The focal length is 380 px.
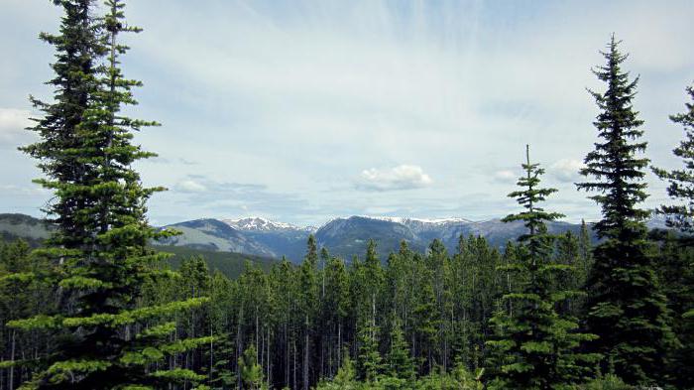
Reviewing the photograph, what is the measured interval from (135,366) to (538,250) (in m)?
13.8

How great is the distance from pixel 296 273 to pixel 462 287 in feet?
98.5

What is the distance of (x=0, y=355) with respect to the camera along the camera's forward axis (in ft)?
186

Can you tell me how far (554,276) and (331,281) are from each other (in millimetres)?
32919

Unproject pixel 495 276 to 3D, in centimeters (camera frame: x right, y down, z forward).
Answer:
(2541, 1394, 6525)

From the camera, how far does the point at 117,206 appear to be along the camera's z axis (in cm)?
1170

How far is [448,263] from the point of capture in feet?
244

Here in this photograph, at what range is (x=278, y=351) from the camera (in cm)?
7544

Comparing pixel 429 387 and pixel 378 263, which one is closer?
pixel 429 387

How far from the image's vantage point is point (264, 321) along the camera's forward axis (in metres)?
65.8

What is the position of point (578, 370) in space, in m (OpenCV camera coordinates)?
(8.35, 6.33, 13.73)

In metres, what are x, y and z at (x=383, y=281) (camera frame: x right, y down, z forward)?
(6.02, 14.34, 63.28)

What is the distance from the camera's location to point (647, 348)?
1777cm

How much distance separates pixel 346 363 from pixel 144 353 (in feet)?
45.6

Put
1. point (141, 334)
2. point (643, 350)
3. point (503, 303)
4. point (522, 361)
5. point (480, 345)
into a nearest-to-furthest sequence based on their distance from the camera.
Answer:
point (141, 334)
point (522, 361)
point (643, 350)
point (503, 303)
point (480, 345)

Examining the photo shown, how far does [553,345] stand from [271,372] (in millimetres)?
65124

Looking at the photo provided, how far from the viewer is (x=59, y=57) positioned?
1664 centimetres

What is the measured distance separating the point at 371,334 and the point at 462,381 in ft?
154

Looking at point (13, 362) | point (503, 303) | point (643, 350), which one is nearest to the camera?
point (13, 362)

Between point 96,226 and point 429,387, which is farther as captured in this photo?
point 429,387

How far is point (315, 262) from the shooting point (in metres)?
73.6

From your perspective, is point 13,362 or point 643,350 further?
point 643,350

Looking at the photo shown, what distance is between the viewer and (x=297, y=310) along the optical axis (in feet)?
216
